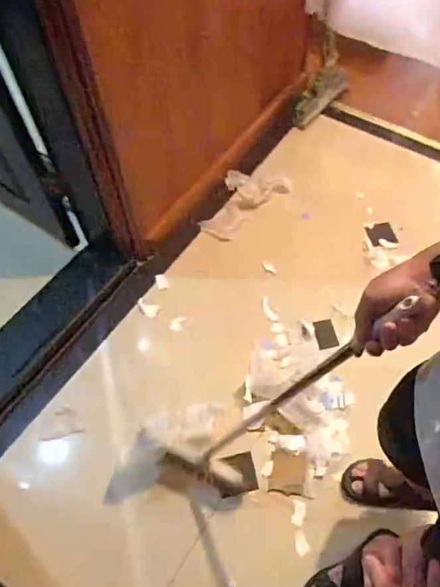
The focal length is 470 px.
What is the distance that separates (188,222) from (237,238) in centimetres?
20.8

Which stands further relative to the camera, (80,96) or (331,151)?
(331,151)

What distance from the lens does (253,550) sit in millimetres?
1173

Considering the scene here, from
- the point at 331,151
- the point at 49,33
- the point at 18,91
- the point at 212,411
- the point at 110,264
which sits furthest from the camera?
the point at 331,151

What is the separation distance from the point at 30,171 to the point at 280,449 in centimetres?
107.0

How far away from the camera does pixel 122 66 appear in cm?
137.2

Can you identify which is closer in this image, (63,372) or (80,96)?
(80,96)

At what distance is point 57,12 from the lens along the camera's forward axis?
972 mm

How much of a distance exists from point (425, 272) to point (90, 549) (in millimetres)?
1154

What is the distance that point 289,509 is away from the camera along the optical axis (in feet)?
3.965

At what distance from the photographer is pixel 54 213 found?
158.3 centimetres

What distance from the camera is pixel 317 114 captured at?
196.4cm

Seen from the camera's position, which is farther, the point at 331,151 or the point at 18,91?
the point at 331,151

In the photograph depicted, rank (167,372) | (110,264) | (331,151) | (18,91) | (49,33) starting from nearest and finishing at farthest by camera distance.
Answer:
(49,33), (18,91), (167,372), (110,264), (331,151)

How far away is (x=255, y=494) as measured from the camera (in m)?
1.230

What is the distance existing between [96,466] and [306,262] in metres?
0.919

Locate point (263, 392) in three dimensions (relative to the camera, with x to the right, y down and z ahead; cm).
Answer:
(13.2, 28.3, 136.6)

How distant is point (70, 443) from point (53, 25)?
1.045 metres

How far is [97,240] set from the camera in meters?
1.706

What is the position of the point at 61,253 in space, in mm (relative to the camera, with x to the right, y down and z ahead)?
(-621, -162, 1979)

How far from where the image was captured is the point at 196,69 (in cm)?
155.3

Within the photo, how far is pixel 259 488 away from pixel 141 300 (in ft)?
2.222

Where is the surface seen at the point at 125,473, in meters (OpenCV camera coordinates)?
(-0.226, 0.444, 1.209)
